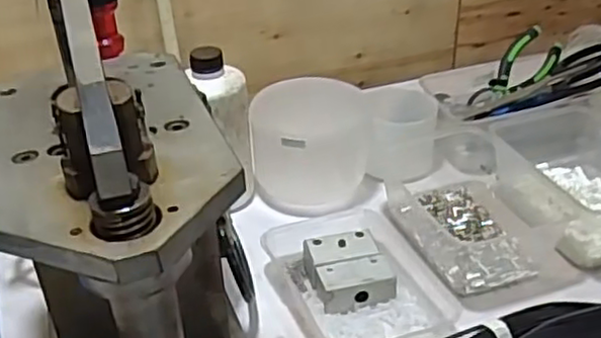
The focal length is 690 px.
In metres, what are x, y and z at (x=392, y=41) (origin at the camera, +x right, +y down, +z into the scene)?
(0.136, -0.189, 1.078)

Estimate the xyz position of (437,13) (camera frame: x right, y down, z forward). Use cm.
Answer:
(20.5, -23.2, 108.5)

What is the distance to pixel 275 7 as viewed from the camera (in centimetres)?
98.6

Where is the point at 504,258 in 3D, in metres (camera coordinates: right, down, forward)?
(0.184, 0.083, 0.636)

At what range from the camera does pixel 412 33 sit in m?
1.085

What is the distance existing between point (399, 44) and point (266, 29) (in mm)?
216

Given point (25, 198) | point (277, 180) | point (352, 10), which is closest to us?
point (25, 198)

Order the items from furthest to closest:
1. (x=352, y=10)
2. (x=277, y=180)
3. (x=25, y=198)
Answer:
(x=352, y=10) > (x=277, y=180) > (x=25, y=198)

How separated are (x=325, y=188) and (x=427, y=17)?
47.3 centimetres

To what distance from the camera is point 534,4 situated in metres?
1.126

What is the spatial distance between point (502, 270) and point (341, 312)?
0.498 ft

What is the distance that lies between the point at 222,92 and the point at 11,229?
34.2 centimetres

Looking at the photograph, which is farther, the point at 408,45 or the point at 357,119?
the point at 408,45

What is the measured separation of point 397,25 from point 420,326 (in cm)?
61.0

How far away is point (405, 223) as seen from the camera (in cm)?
68.5

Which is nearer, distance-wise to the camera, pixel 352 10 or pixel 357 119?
pixel 357 119

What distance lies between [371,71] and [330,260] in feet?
1.786

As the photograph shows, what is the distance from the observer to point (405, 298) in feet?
1.946

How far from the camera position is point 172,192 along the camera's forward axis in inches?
13.81

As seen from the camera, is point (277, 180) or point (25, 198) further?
point (277, 180)

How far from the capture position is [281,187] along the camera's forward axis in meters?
0.717

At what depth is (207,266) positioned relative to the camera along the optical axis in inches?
18.48

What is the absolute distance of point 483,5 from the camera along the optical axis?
109.9 centimetres
